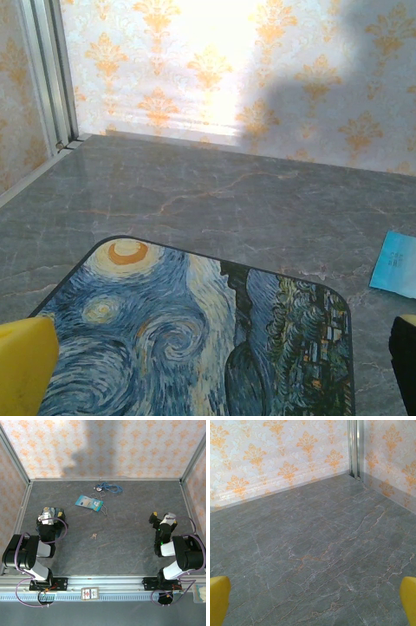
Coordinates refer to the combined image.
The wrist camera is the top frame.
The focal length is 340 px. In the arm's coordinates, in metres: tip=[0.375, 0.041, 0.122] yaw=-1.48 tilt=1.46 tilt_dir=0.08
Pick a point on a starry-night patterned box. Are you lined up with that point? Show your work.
Starry-night patterned box: pixel (202, 337)
Going straight down, the gripper lands at: (209, 404)
Gap right in the image ~ -0.004 m
Gap up in the image ~ 0.026 m
Image right, in the arm's axes = (cos(yaw), sin(yaw)) = (cos(-1.48), sin(-1.48)) = (0.091, -0.996)
Image up, in the arm's axes = (-sin(yaw), cos(yaw)) = (0.996, 0.091)
Move = gap right * image right + gap up * image up = -0.004 * (0.091, -0.996) + 0.026 * (0.996, 0.091) = (0.026, 0.006) m
Goal = tip + move = (0.375, 0.041) + (0.026, 0.006) = (0.401, 0.047) m
Length of the move = sqrt(0.026**2 + 0.006**2) = 0.027 m
Lined up (within 0.02 m)? 0.027 >= 0.02, so no
